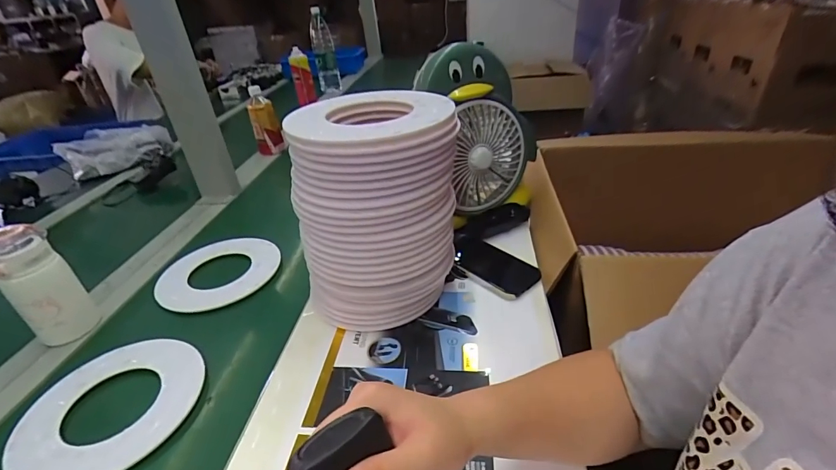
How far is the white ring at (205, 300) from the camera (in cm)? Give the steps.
Endpoints: (155, 300), (279, 250)
Actual span ≈ 22.5 cm
Span in the image = √((279 - 155)² + (300 - 250)²) = 134 px
Focal length ≈ 410 px
Distance = focal length · actual span / span in the image = 410 · 22.5 / 134 = 68.8 cm
